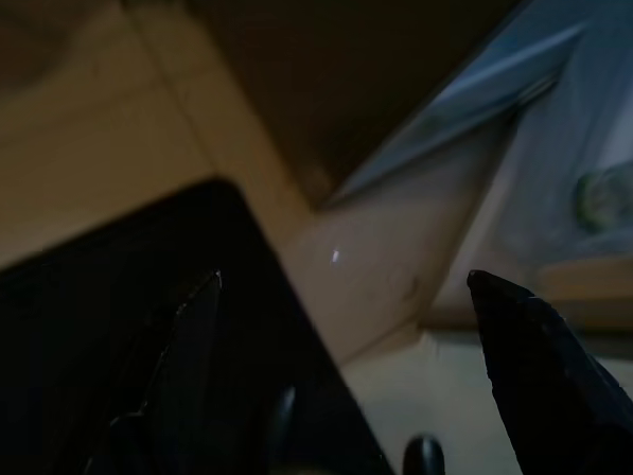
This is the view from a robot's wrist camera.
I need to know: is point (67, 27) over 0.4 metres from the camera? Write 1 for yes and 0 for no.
1
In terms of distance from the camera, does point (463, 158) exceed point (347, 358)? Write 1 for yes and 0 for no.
1
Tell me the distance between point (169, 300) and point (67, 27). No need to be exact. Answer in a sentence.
The distance separating point (169, 300) and point (67, 27) is roughly 0.94 metres.
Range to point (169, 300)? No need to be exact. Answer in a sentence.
Point (169, 300) has a depth from the camera of 0.09 metres.
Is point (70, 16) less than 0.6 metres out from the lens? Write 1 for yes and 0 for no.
0
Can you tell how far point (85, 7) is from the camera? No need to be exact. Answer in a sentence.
The range from the camera to point (85, 7) is 0.82 metres.
